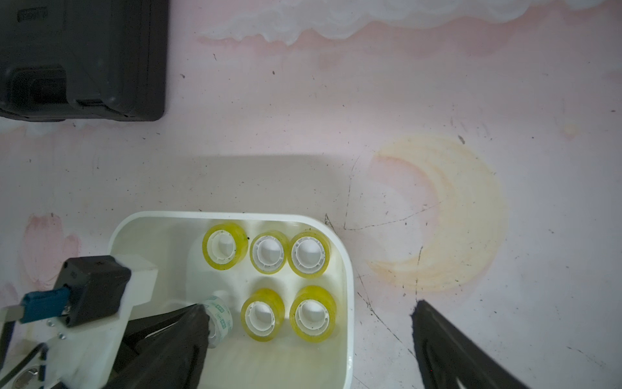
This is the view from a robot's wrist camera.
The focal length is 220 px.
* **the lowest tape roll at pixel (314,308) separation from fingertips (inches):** 6.6
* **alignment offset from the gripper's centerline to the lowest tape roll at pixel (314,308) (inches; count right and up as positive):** [0.2, -5.2]
